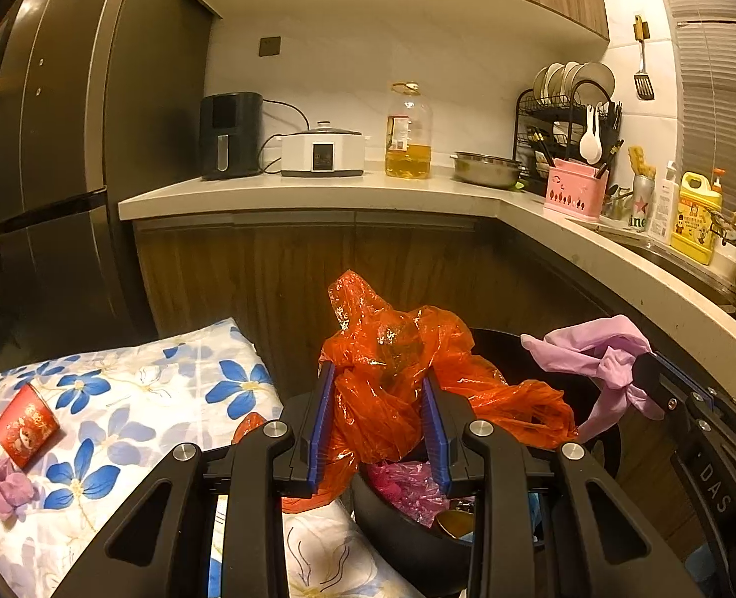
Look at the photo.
- depth margin the air fryer at <229, 136> over the glove at <615, 368> (inches): 27.7
- est. distance the glove at <615, 368> to the floral cloth at <144, 399> (inches): 16.7
- the floral cloth at <144, 399> camera distance (inches): 10.9
- depth to the point at <461, 82> (inches): 39.3
- deeper of the black trash bin at <405, 535> and the crumpled orange plastic bag at <395, 364>: black trash bin
- farther target (the point at <300, 178>, the point at <511, 274>): point at <300, 178>
